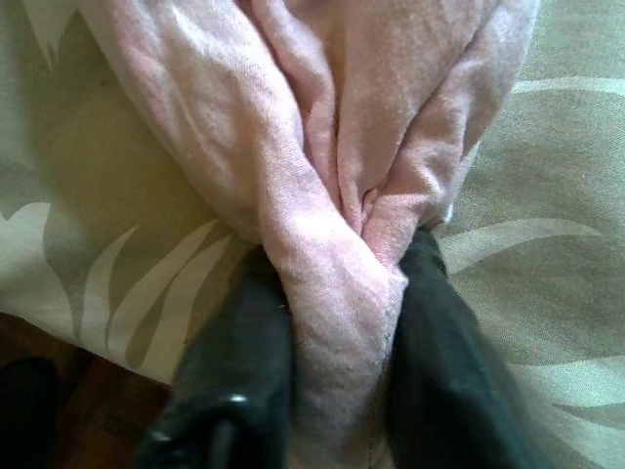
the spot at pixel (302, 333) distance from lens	0.062 metres.
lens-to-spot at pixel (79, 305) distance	0.104 metres.
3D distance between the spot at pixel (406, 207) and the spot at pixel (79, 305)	0.089 metres.
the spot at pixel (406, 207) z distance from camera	0.073 metres.
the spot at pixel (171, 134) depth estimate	0.080 metres.
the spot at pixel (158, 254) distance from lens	0.098 metres.
